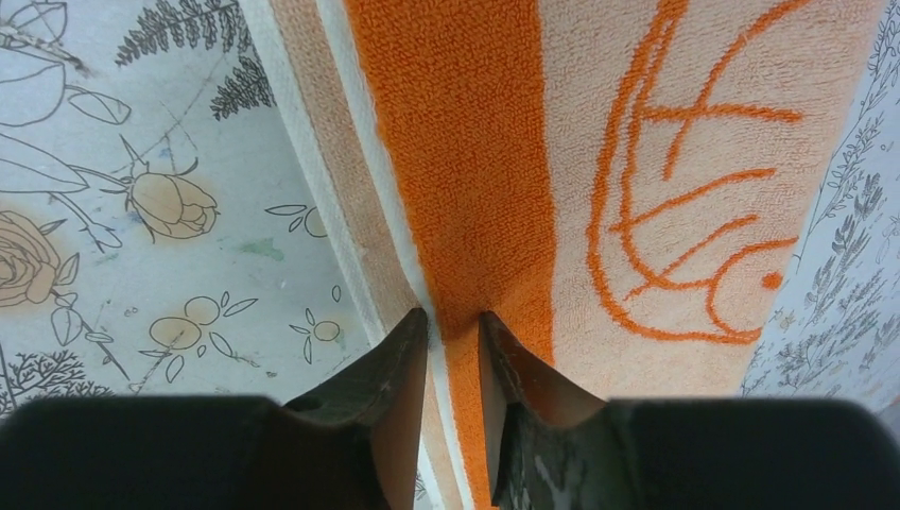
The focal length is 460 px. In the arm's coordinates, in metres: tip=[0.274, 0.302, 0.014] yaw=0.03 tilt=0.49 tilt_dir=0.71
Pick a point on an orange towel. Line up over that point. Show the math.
Orange towel: at (564, 151)
Going straight down, the gripper lands at: (447, 307)
Error right in the picture ≈ 0.037 m
Error up in the picture ≈ 0.049 m
Picture right, in the arm's axes = (cos(yaw), sin(yaw)) = (cos(0.03), sin(0.03)) = (1.000, 0.030)
Picture up, in the arm's axes = (-sin(yaw), cos(yaw)) = (-0.030, 1.000)
Move = error right × picture right + error up × picture up = 0.037 × (1.000, 0.030) + 0.049 × (-0.030, 1.000) = (0.036, 0.050) m
Goal = tip + move = (0.274, 0.302) + (0.036, 0.050) = (0.310, 0.352) m
Length of the move = √(0.036² + 0.050²) = 0.062 m
Lined up before the move (within 0.02 m)? 0.062 ≥ 0.02, so no
